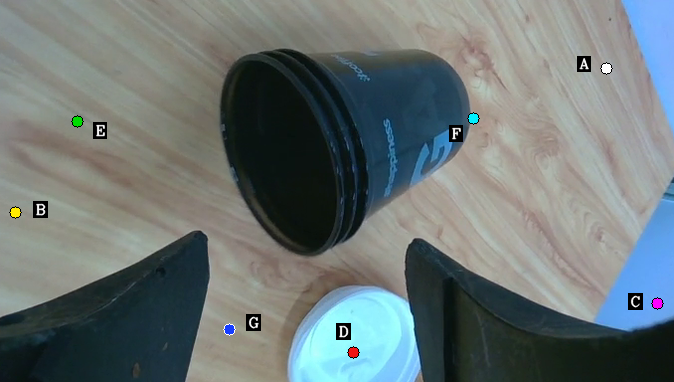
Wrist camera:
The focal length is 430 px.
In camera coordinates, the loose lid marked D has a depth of 28.2 cm.
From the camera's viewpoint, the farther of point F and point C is point C.
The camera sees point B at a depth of 17.3 cm.
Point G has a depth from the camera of 24.2 cm.
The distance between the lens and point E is 17.8 cm.
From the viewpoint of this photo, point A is 38.8 cm away.
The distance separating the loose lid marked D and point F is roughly 18.3 cm.
